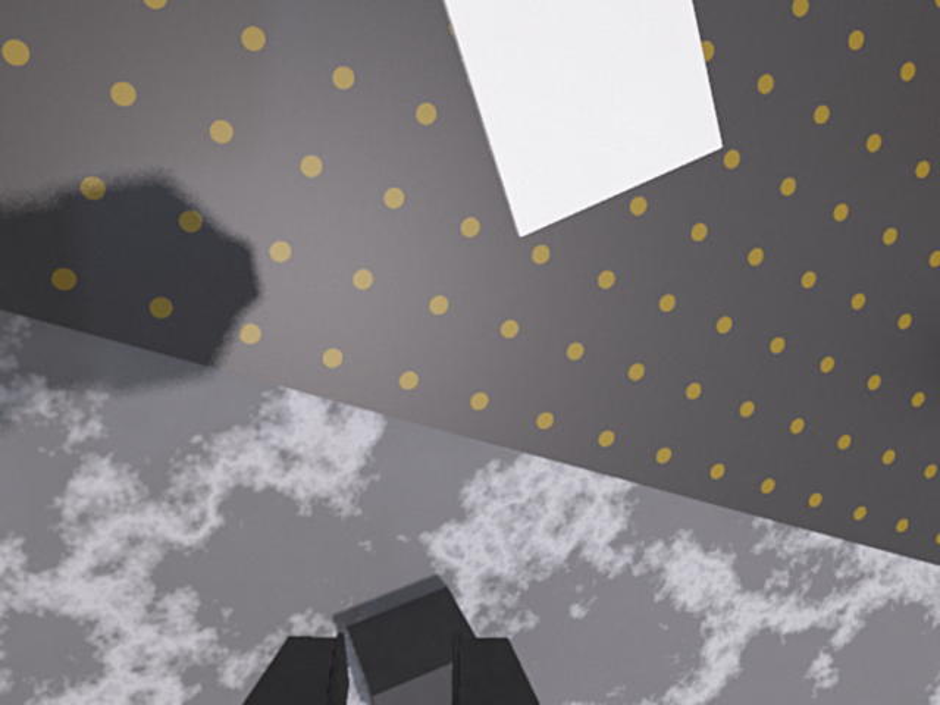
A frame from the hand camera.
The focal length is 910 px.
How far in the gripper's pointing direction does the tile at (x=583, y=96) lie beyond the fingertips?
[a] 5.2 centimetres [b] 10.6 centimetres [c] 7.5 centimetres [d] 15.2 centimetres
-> d
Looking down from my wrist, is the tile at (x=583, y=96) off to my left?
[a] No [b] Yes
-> a
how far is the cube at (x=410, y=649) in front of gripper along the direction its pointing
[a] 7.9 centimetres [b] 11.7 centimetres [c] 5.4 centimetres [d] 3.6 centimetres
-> a
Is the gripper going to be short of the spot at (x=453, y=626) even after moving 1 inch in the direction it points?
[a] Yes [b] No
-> a
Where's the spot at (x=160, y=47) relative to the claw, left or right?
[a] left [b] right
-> a
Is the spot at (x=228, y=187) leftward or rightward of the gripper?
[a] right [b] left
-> b
